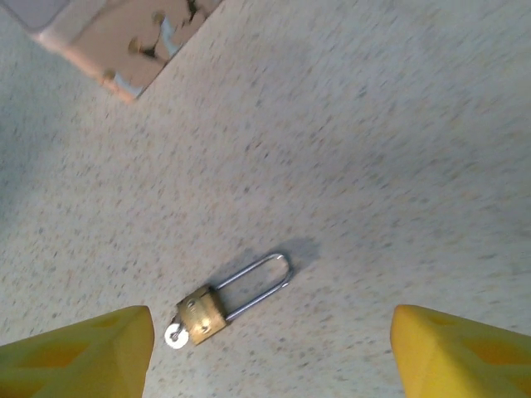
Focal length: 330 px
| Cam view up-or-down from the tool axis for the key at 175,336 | Down. |
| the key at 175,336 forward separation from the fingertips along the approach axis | 86 millimeters. |
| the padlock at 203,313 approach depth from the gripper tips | 83 millimeters. |
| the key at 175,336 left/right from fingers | 63 millimeters left. |
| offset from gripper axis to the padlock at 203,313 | 41 millimeters left; 81 millimeters down. |
